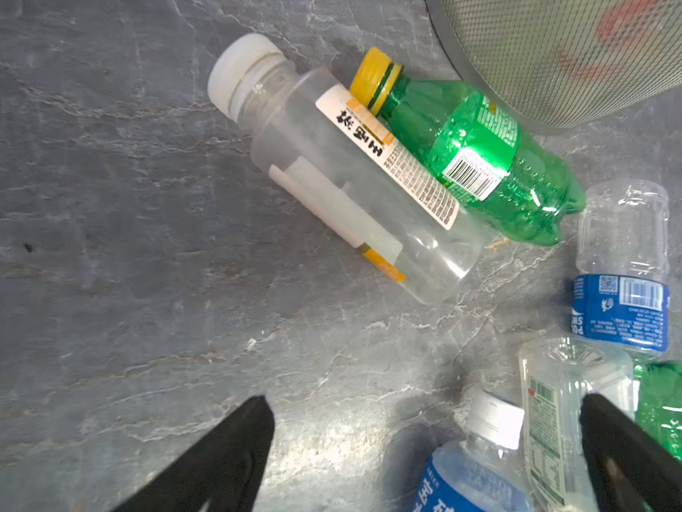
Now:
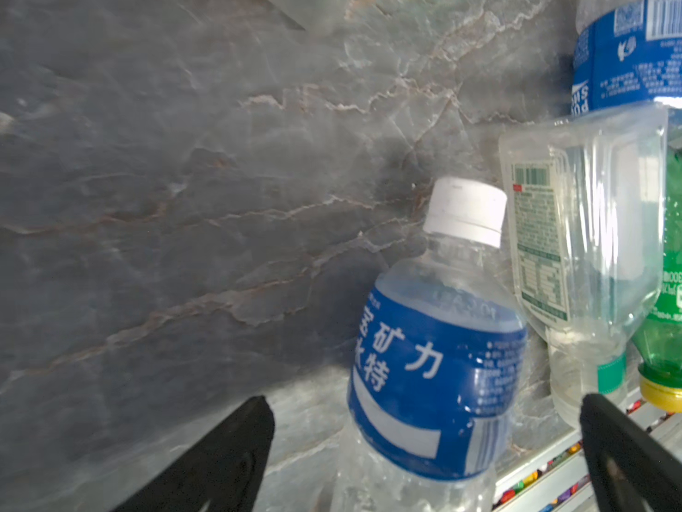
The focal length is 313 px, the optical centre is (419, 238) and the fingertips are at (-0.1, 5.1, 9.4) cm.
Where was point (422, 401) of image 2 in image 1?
out of view
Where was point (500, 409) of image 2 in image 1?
out of view
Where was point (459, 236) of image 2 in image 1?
[490, 440]
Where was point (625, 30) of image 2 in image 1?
[606, 292]
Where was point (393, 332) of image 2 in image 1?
[448, 509]
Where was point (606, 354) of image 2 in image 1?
out of view
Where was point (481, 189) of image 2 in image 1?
[507, 408]
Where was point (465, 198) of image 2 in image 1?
[497, 414]
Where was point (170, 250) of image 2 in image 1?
[310, 421]
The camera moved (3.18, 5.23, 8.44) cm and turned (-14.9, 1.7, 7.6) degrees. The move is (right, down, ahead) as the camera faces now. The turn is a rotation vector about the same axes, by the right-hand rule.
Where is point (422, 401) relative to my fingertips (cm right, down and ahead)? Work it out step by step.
Same point in image 1: out of view, so can't triangulate
Depth by eye ≈ 9.6 cm
Right of the camera ≈ 0.1 cm
Down from the camera ≈ 4.7 cm
Offset = (right, down, depth) − fingertips = (0.1, 4.7, 9.6) − (-0.1, 5.1, 9.4) = (0.2, -0.4, 0.2) cm
Between the fingers? yes
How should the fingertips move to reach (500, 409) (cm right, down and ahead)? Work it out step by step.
Same point in image 1: out of view, so can't triangulate
Depth by eye ≈ 10.4 cm
Right of the camera ≈ 2.7 cm
Down from the camera ≈ 5.3 cm
Offset = (right, down, depth) − fingertips = (2.7, 5.3, 10.4) − (-0.1, 5.1, 9.4) = (2.8, 0.2, 1.0) cm
Between the fingers? maybe
